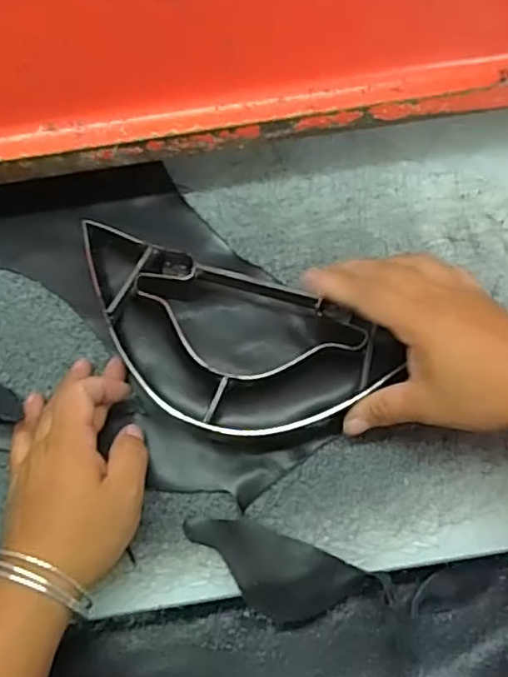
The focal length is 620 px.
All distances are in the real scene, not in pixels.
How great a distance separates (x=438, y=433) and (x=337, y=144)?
0.817ft

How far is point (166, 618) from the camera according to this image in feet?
1.322

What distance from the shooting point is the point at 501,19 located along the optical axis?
424mm

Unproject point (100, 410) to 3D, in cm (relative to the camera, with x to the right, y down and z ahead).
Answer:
(-9.8, 4.6, 39.6)

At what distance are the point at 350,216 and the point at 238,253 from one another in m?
0.092

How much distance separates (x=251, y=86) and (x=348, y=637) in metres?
0.373

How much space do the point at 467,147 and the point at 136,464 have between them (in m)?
0.361

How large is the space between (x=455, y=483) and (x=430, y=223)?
0.197m

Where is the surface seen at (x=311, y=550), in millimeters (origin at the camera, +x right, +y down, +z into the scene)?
(35, 130, 384)

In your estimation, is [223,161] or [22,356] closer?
[22,356]

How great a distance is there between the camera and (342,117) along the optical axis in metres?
0.444

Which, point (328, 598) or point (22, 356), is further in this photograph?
point (22, 356)

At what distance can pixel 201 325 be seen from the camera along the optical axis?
45.7cm

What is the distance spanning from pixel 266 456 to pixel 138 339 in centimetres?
11.9

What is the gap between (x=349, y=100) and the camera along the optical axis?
44.0 centimetres

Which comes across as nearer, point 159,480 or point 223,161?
point 159,480

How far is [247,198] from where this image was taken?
1.622 feet

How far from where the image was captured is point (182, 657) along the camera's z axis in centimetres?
39.5

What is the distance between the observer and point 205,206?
49.1 centimetres

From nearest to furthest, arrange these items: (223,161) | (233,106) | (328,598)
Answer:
1. (328,598)
2. (233,106)
3. (223,161)

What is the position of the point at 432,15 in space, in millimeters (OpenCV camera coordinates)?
(116, -211, 412)

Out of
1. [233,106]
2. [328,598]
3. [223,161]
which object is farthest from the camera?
[223,161]

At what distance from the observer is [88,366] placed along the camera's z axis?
0.428 metres
